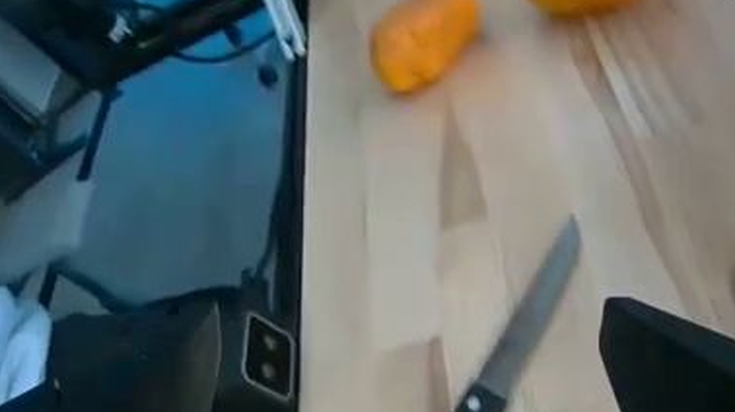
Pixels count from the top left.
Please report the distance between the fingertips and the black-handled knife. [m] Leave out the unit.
0.226
